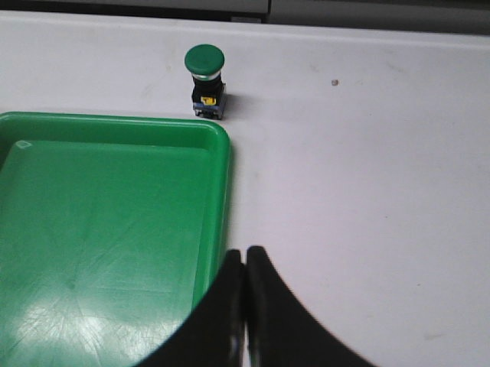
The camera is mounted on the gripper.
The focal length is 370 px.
Question: Would the gripper still be short of the green tray at (112, 200) after advancing 0.3 m in the direction it points? (yes/no)
Answer: no

Question: In the robot's wrist image, does the tool tip move up or down to aim at the green button at (204, 59)?
Answer: Up, in the camera frame.

Question: How far is the green button at (204, 59) beyond where the jaws currently end, along the gripper axis?
Answer: 0.270 m more.

Question: Looking down from my wrist, is the green button at (204, 59) off to my left? (yes/no)
Answer: yes

Question: What lateral offset separates the green tray at (112, 200) from the gripper's fingertips?
Answer: Approximately 0.128 m left.

